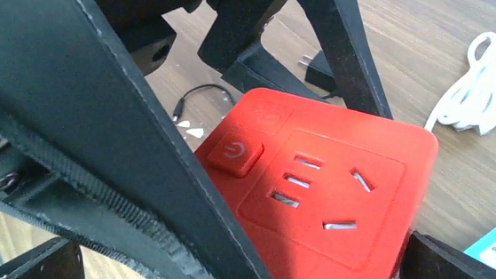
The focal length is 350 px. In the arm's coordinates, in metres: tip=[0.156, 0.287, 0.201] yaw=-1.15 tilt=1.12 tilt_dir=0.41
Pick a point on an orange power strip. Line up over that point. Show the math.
Orange power strip: at (322, 181)
Spot straight below the gripper: (241, 255)
Error right in the picture ~ 0.019 m
Error up in the picture ~ 0.010 m
Picture right, in the arm's axes = (cos(yaw), sin(yaw)) = (cos(-1.15), sin(-1.15)) = (0.408, -0.913)
Picture up, in the arm's axes = (-sin(yaw), cos(yaw)) = (0.913, 0.408)
Move = error right * picture right + error up * picture up = 0.019 * (0.408, -0.913) + 0.010 * (0.913, 0.408) = (0.017, -0.013) m
Target = tip + move = (0.156, 0.287) + (0.017, -0.013) = (0.173, 0.274) m
Length of the move = sqrt(0.017**2 + (-0.013)**2) = 0.021 m
Lined up already (within 0.02 m)? 0.021 >= 0.02, so no
